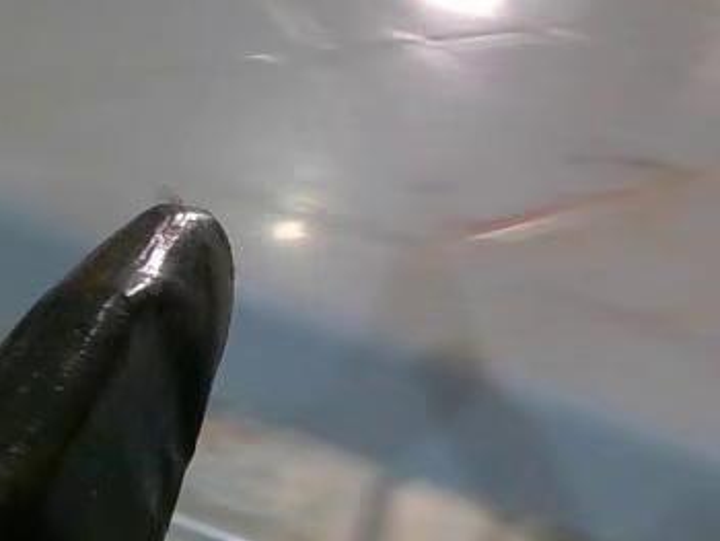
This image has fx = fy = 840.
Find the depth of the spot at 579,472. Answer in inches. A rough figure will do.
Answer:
Maybe 7 in.
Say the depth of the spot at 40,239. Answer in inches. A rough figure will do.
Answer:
9 in or so.
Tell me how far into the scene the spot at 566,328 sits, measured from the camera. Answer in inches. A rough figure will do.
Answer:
Roughly 8 in.
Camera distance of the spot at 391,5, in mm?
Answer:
Maybe 358 mm.
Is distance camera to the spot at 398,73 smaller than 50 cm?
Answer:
yes
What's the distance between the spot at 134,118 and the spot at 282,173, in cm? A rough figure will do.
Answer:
~5 cm
